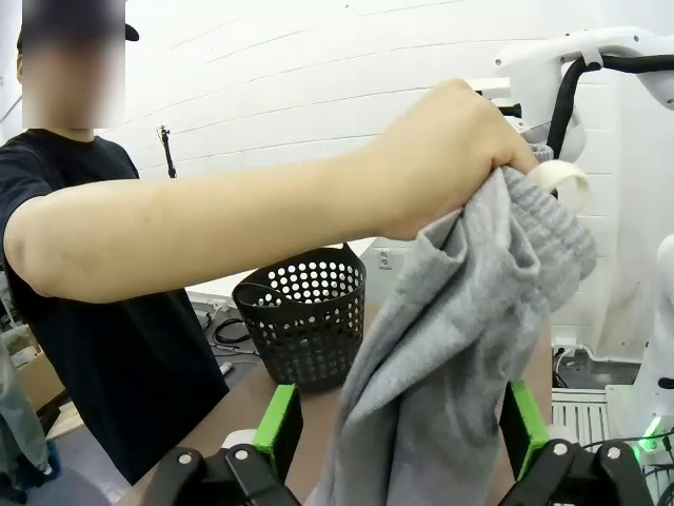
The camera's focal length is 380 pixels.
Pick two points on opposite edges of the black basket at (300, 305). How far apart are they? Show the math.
Actual size: about 20.4 cm
Opposite edges: (255, 343), (364, 303)
Apparent size = sqrt((364 - 255)^2 + (343 - 303)^2) = 116 px
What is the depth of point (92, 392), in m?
0.484
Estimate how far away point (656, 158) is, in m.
1.170
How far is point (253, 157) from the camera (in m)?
2.062
